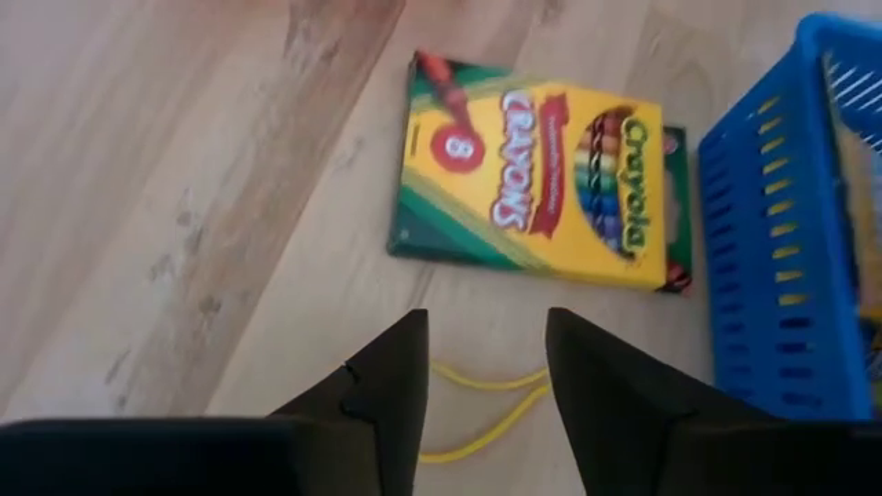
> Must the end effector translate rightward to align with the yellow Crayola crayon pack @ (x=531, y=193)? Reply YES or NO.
YES
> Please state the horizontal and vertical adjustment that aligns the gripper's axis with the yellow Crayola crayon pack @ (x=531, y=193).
Right 0.7 inches, up 0.8 inches
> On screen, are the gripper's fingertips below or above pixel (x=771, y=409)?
Above
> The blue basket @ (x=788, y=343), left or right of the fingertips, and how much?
Right 3.6 inches
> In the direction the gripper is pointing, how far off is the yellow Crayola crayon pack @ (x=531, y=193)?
Approximately 2.0 inches
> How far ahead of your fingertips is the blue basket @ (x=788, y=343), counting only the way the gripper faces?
Approximately 0.6 inches
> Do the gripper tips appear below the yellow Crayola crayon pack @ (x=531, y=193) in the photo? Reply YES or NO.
YES
